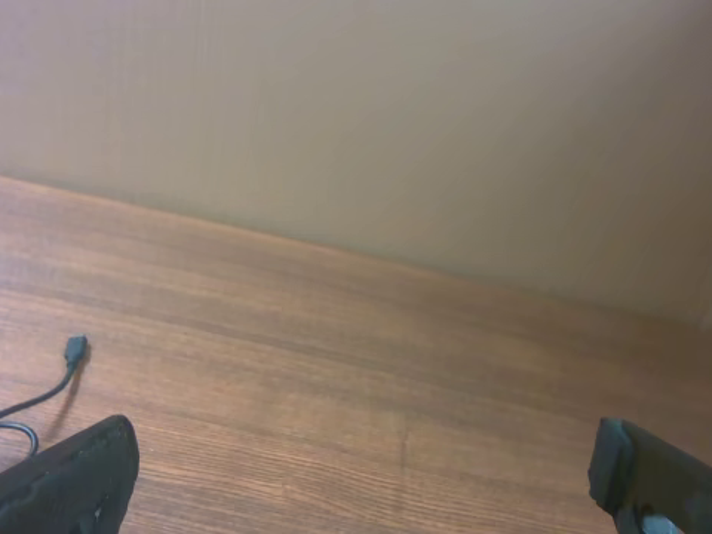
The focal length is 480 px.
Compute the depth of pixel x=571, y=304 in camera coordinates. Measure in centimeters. 63.5 cm
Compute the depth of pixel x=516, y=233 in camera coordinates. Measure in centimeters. 62.5 cm
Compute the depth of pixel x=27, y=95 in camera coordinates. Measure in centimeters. 58.0 cm
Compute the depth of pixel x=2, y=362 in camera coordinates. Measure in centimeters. 34.1 cm
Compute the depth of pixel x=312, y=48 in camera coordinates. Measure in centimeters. 54.2 cm
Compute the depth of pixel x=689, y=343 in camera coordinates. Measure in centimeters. 60.7 cm
